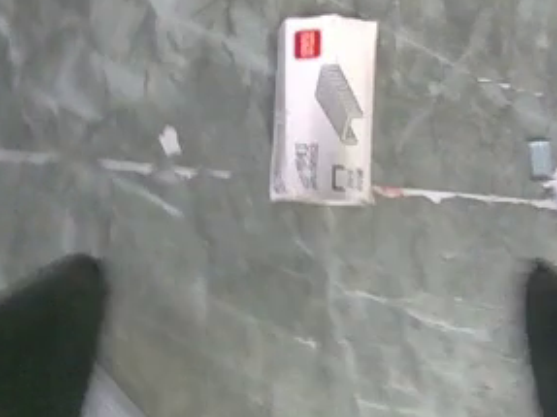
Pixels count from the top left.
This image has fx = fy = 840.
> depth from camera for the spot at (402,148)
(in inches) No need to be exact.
10 in.
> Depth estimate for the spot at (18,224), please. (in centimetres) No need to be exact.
27 cm.
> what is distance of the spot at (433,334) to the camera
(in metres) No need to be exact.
0.26 m.
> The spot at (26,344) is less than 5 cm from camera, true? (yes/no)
No.
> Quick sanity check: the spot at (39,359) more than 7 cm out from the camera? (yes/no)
Yes.
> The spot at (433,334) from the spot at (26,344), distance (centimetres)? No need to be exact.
17 cm.
